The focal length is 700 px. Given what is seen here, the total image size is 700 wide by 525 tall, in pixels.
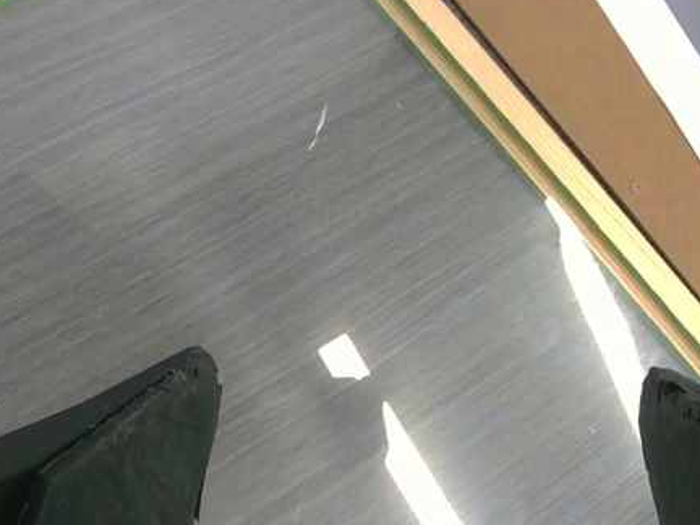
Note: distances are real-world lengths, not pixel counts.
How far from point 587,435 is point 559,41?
20.6 cm

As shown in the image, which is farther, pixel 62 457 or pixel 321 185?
pixel 321 185

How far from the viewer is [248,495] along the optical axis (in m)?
0.317

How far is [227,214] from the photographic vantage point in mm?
335

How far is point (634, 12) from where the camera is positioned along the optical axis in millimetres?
372

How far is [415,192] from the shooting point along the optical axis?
34.7 cm

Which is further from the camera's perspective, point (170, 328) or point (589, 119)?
point (589, 119)

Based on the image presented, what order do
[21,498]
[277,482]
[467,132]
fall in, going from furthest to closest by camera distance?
[467,132] → [277,482] → [21,498]

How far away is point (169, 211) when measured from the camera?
332 millimetres

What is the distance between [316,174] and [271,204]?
2.6 centimetres

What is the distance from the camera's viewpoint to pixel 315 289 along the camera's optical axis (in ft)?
1.097

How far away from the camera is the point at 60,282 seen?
32.3cm

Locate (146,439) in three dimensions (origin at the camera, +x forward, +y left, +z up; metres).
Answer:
(0.117, 0.032, -0.029)

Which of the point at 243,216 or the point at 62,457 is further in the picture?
the point at 243,216

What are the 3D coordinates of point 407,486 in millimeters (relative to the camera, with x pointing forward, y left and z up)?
(325, -27, -106)

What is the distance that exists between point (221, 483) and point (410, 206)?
156 millimetres

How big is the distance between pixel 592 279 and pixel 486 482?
4.57 inches

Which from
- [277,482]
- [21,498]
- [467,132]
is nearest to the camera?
[21,498]

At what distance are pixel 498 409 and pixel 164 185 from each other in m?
0.189

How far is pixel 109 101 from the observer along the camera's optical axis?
336mm

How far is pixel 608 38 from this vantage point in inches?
14.48

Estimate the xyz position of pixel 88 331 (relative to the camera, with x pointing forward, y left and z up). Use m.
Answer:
(0.321, 0.113, -0.030)

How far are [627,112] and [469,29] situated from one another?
95mm
